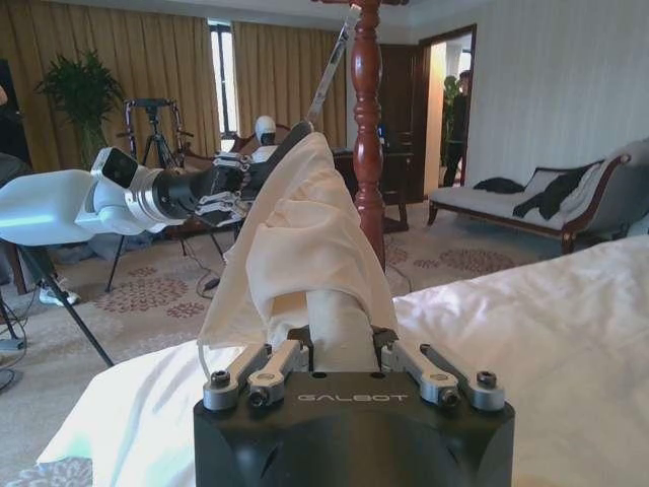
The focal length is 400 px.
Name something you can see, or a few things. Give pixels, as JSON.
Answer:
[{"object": "clothes", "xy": [305, 233]}]

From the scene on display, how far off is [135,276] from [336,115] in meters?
3.747

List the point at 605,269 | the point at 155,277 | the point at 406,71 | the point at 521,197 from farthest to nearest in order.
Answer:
the point at 406,71, the point at 521,197, the point at 155,277, the point at 605,269

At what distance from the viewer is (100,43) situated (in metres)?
4.206

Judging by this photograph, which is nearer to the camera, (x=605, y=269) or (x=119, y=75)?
(x=605, y=269)

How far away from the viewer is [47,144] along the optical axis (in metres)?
4.140

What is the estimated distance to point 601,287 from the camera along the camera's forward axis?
1.036 metres

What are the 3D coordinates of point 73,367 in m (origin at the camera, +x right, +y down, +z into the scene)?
(-1.143, 0.563, 1.821)

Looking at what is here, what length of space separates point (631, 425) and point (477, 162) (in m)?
4.464

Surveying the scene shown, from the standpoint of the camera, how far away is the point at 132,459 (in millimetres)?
560

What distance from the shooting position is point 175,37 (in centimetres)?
456.2

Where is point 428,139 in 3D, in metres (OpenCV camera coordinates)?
(1.518, -1.501, 5.559)

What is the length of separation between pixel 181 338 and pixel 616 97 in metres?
3.763

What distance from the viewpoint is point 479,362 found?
2.366 feet

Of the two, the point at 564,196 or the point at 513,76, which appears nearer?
the point at 564,196

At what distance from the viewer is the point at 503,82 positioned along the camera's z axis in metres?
4.147

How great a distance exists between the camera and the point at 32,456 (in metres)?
1.329

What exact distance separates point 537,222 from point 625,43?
1.579m
